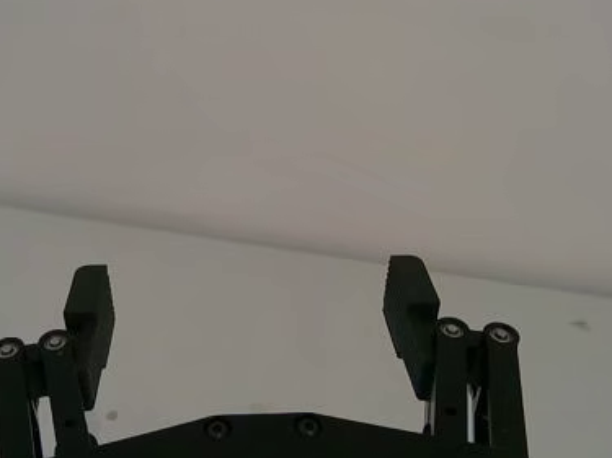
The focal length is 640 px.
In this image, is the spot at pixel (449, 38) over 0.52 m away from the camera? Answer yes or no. No.
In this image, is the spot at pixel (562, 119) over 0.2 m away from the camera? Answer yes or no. Yes.
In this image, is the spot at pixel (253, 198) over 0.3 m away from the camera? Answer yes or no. Yes.
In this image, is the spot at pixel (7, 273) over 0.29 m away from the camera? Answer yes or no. Yes.
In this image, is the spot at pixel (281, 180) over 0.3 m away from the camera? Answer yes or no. Yes.
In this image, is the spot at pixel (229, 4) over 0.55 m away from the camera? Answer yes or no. No.
